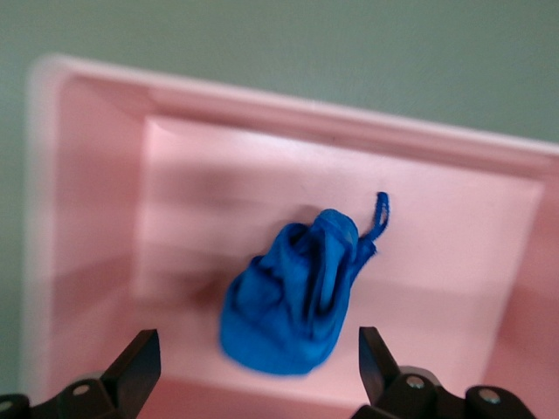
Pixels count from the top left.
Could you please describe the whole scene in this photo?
A small blue fabric pouch with a loop of cord lies inside a pink plastic bin, which rests on a plain green surface. Two black gripper fingers reach in from the bottom edge of the view.
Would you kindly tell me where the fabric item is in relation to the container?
The fabric item is inside the container, lying on its floor.
What's the approach distance from the fingertips to the blue trash wad near (297,301)? Measure in mm. Number only.
59
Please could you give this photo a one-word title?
Pouch
am I lined up on the blue trash wad near (297,301) to within 10mm
Answer yes or no.
no
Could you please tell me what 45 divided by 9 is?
5
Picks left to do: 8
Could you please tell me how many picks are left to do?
8 picks
